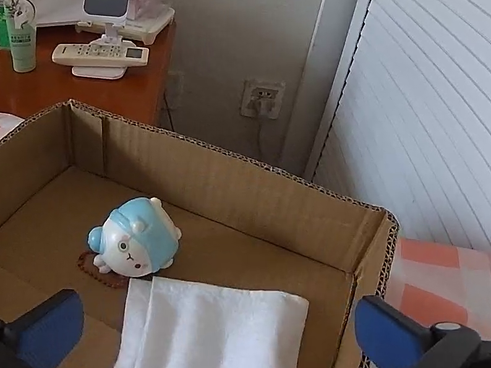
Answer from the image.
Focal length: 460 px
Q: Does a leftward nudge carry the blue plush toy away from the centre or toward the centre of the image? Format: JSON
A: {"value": "away from the centre"}
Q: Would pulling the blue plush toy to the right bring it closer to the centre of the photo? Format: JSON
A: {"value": "yes"}
